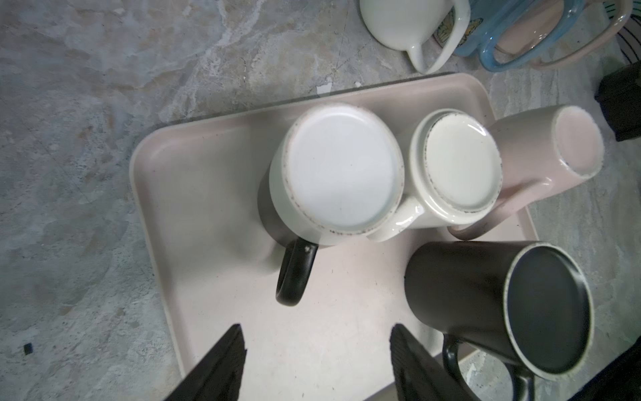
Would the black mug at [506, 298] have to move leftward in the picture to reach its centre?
yes

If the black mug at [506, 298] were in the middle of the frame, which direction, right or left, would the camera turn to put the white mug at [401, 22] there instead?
left

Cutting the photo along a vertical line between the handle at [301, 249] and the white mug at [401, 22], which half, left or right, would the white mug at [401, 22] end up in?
right

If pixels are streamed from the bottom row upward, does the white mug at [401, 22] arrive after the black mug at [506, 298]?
yes

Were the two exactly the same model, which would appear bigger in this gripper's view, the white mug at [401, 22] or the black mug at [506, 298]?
the black mug

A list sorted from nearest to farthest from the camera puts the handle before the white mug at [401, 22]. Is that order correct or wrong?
correct

